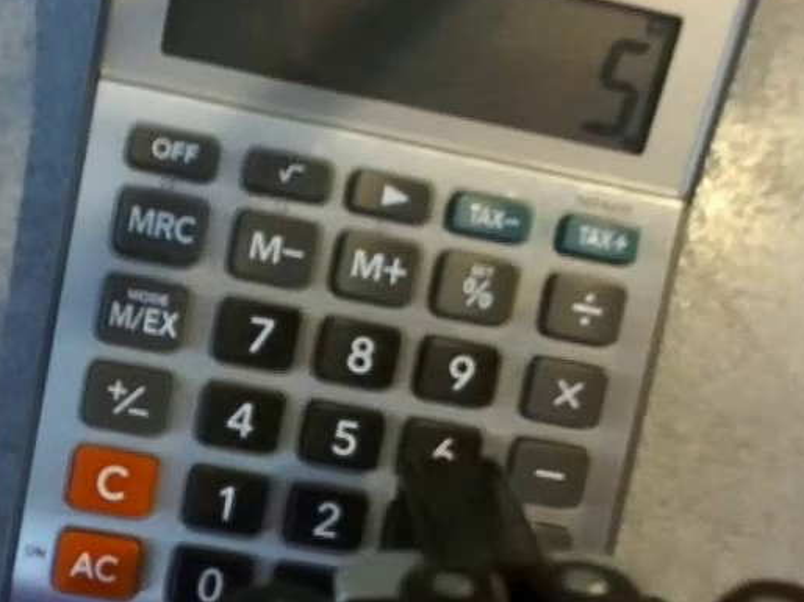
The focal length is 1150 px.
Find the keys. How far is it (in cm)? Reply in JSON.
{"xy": [344, 435], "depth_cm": 19.2}
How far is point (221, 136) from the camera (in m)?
0.184
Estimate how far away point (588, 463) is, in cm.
19.7
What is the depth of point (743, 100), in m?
0.211
